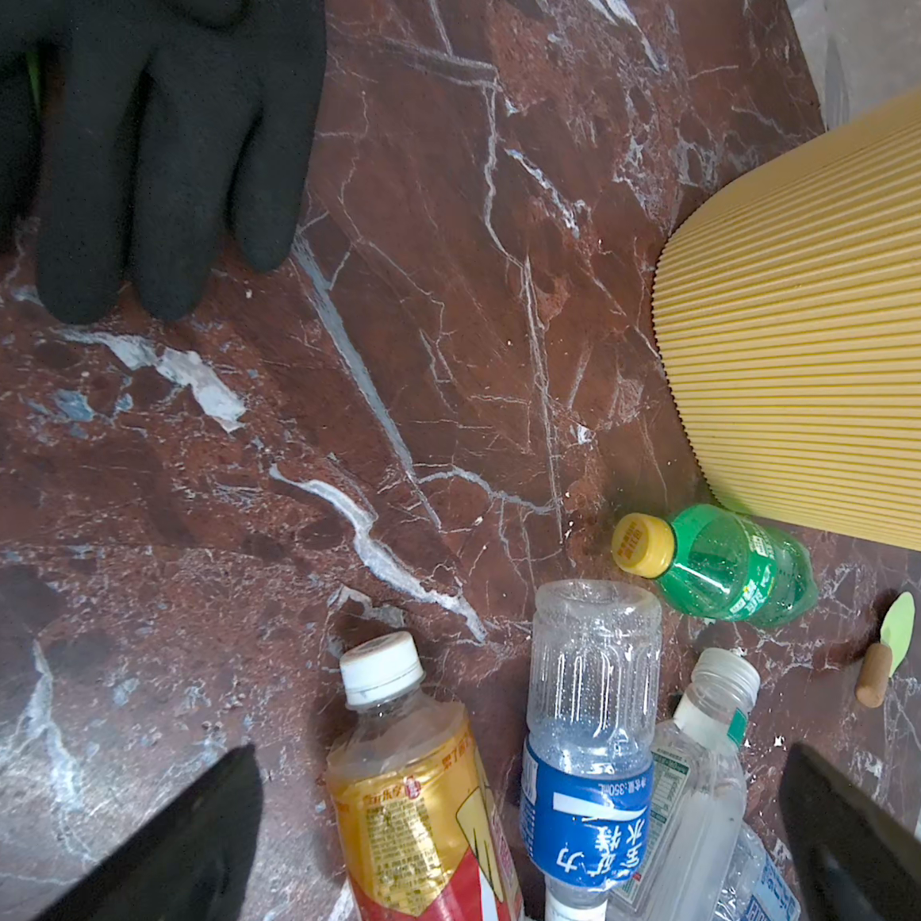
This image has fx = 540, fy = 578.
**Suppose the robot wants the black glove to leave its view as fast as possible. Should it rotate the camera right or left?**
right

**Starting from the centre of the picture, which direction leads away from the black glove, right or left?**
right

